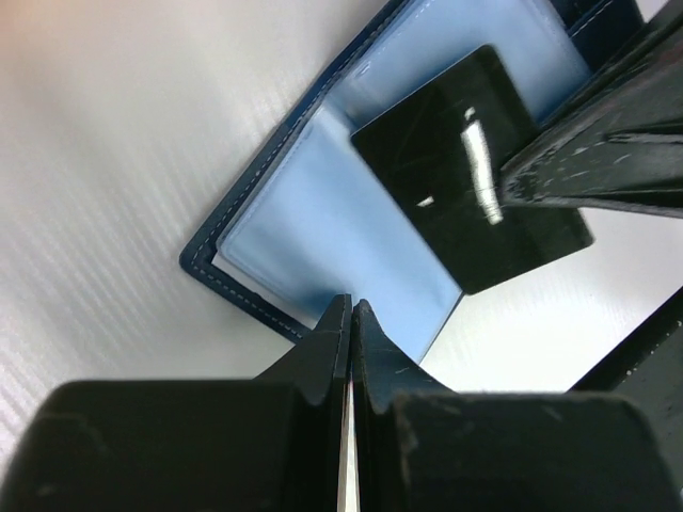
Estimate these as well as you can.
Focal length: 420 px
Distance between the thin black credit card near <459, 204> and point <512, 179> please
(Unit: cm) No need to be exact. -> 2 centimetres
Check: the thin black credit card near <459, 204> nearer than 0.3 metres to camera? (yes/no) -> Yes
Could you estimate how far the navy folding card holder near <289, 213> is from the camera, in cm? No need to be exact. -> 14 centimetres
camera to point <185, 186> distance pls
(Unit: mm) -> 130 millimetres
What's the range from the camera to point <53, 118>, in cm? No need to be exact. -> 11 centimetres
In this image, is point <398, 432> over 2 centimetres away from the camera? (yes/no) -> Yes
